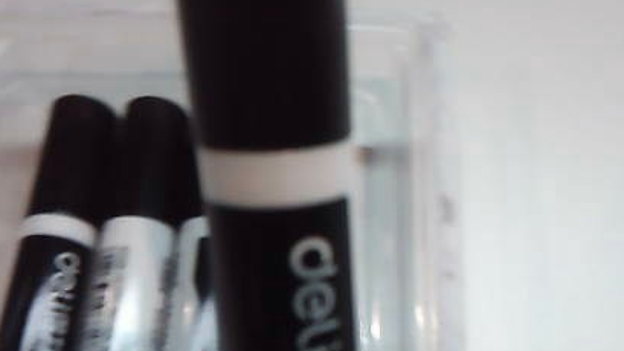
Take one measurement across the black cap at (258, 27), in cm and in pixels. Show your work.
True size ≈ 1.3 cm
Edges: (182, 31), (344, 24)
Size in the image = √((344 - 182)² + (31 - 24)²) = 162 px
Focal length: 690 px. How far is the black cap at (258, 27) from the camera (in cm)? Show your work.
Depth = focal length · true size / size in the image = 690 · 1.3 / 162 = 5.5 cm
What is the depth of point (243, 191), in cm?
6.1
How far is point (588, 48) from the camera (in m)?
0.187
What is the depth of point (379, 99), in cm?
17.8
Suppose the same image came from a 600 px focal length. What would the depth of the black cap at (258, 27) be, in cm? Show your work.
Depth = focal length · true size / size in the image = 600 · 1.3 / 162 = 4.8 cm
